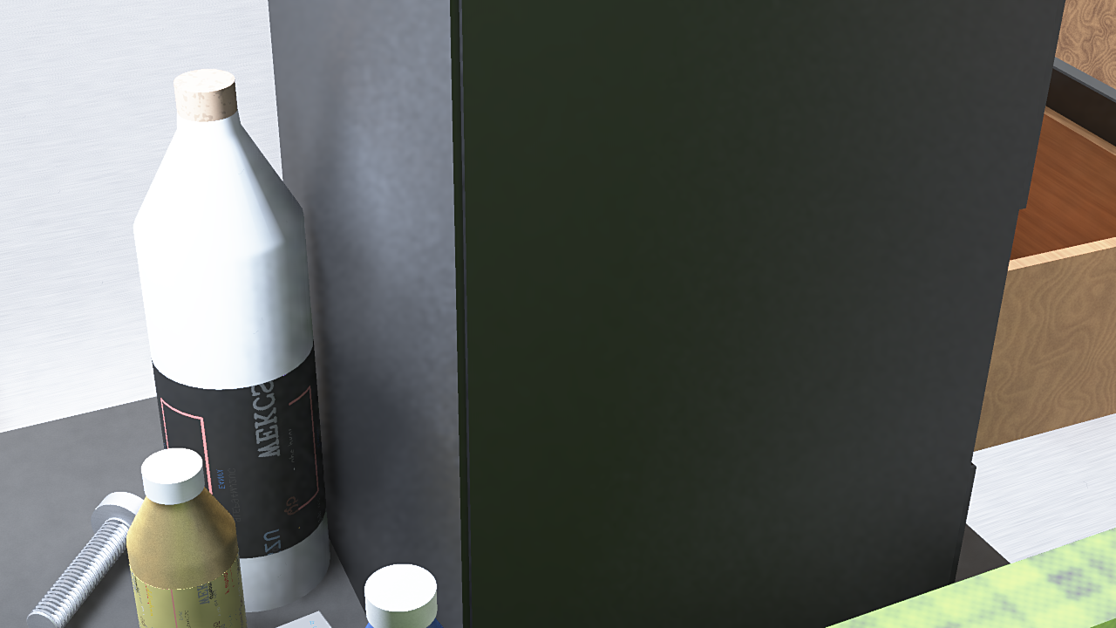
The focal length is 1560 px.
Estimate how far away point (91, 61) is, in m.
3.544
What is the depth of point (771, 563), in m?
0.766
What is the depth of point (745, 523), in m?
0.744
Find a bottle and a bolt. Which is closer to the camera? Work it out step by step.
Bottle: at (184, 549), depth ≈ 78.6 cm
Bolt: at (88, 562), depth ≈ 89.8 cm
Compare the depths: 78.6 < 89.8
Closer: bottle
